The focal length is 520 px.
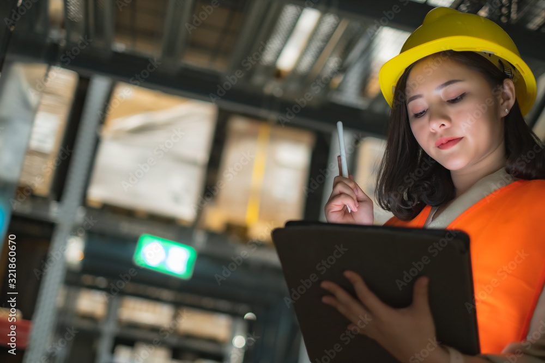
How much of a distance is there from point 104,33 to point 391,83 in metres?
1.95

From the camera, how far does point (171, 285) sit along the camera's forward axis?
28.4ft

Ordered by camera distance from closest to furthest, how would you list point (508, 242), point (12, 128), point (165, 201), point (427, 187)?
point (508, 242) < point (427, 187) < point (12, 128) < point (165, 201)

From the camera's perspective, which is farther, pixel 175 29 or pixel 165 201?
pixel 165 201

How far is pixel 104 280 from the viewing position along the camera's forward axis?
9.25 metres

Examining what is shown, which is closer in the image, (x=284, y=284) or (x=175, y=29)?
(x=175, y=29)

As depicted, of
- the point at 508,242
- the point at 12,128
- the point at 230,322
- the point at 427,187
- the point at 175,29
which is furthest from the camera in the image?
the point at 230,322

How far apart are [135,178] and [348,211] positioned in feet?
20.0

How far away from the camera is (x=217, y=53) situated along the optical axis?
3.88m

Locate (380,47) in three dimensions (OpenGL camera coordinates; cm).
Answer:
(69, 86, -334)

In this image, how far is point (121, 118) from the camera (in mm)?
7270

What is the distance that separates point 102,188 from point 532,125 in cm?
576

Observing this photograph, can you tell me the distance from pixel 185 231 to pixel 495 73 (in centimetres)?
619

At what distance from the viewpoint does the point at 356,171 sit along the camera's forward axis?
264 inches

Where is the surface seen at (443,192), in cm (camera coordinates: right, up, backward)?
(53, -4, -163)

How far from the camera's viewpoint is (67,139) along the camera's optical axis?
7020mm

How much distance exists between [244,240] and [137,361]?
17.9 ft

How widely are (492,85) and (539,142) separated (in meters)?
0.24

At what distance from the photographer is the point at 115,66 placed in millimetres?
3230

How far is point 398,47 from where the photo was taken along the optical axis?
11.0 feet

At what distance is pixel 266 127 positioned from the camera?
7969 mm

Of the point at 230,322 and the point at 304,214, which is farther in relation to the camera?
the point at 230,322

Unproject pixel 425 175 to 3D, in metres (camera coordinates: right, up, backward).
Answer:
(0.51, 0.02, -1.72)
